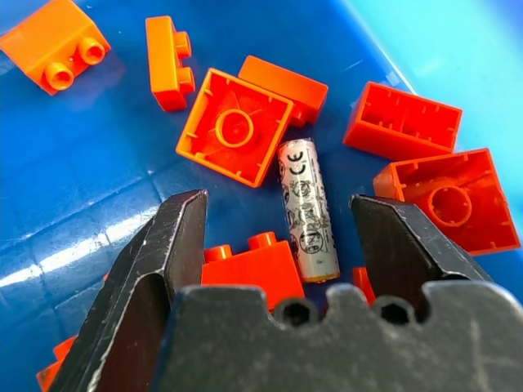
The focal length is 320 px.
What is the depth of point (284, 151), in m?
0.129
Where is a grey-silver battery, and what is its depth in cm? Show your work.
Position in the image: (310, 209)
Endpoints: (293, 139), (320, 281)
Apparent size = √((320 - 293)² + (281 - 139)²) = 145 px
Actual size ≈ 5.5 cm
Depth = focal length · actual size / apparent size = 320 · 5.5 / 145 = 12.1 cm
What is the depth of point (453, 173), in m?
0.121
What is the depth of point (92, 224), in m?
0.135
